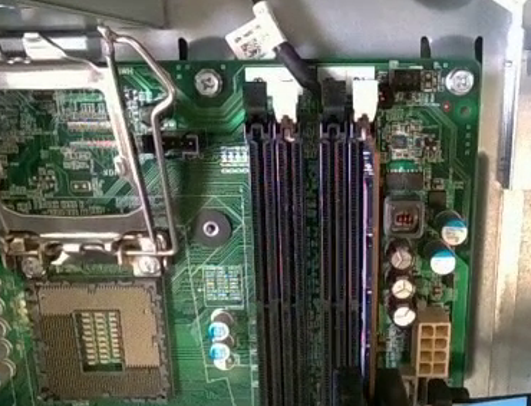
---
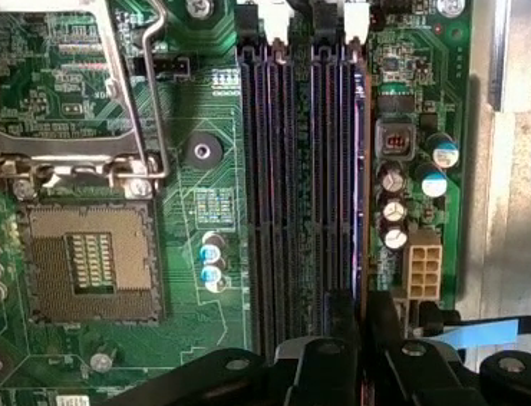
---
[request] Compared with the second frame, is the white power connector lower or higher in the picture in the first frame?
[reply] Lower
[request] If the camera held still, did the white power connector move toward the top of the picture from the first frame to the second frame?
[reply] Yes
